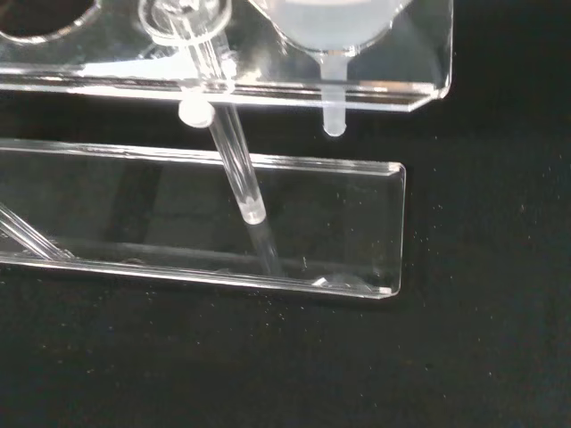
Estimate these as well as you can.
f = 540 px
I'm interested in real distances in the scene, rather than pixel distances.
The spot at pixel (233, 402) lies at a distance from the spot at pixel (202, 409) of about 0.7 in.
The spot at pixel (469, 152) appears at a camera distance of 15.1 in.
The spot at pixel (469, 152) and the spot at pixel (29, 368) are 12.6 in apart.
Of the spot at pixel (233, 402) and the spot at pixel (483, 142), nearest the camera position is the spot at pixel (233, 402).
